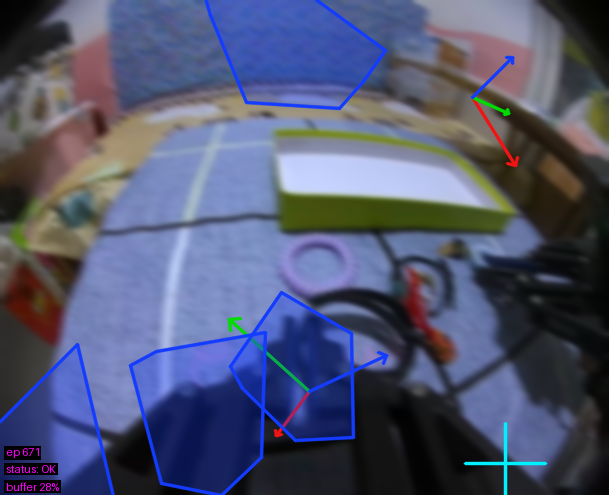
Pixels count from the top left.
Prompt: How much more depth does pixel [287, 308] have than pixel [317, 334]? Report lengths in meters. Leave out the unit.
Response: 0.043

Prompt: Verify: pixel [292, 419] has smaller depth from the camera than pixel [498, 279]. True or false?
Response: True.

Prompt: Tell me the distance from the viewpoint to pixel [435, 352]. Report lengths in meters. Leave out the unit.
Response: 0.114

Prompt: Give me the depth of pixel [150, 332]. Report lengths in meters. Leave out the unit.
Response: 0.115

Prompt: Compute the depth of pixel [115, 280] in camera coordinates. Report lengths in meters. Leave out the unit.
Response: 0.134

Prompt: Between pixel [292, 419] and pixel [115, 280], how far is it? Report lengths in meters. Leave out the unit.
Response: 0.153

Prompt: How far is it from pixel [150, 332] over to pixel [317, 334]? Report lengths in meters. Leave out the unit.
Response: 0.100

